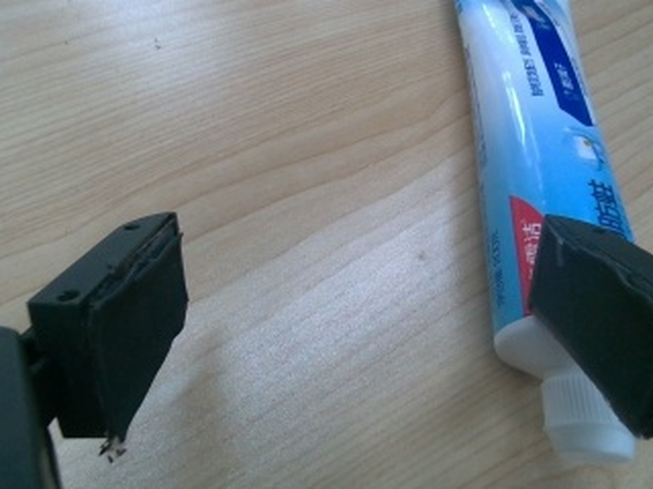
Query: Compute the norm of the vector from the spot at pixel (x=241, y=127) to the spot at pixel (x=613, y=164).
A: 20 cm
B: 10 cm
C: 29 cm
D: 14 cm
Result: D
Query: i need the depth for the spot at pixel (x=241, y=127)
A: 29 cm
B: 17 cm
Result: B
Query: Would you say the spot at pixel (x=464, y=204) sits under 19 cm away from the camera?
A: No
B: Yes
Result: B
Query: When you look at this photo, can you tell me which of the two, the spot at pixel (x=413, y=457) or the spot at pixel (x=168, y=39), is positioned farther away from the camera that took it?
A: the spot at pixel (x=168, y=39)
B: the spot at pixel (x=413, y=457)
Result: A
